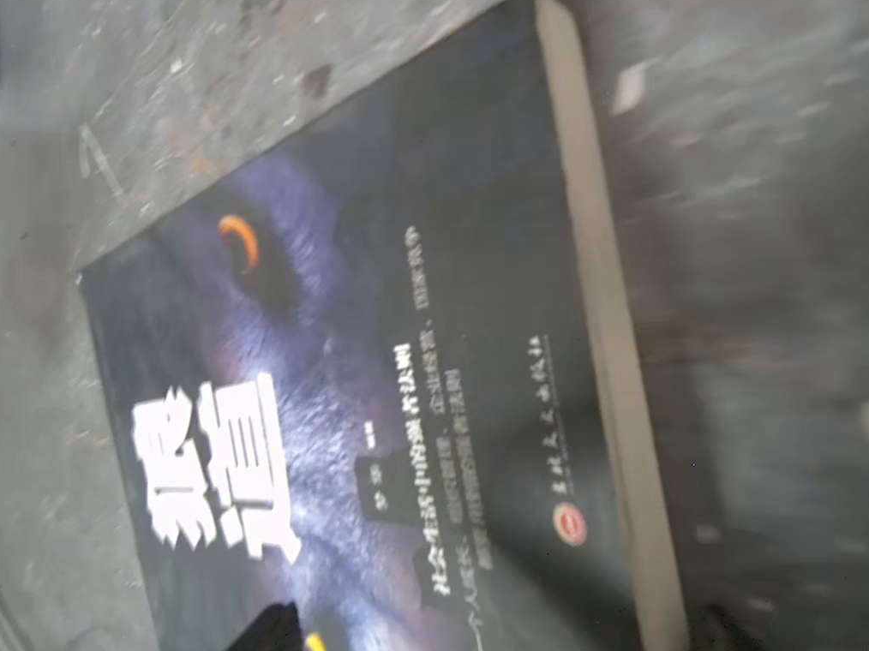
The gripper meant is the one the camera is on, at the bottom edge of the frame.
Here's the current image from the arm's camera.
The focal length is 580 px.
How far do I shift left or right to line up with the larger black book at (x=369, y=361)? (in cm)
left 2.5 cm
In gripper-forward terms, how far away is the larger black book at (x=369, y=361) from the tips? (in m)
0.044 m
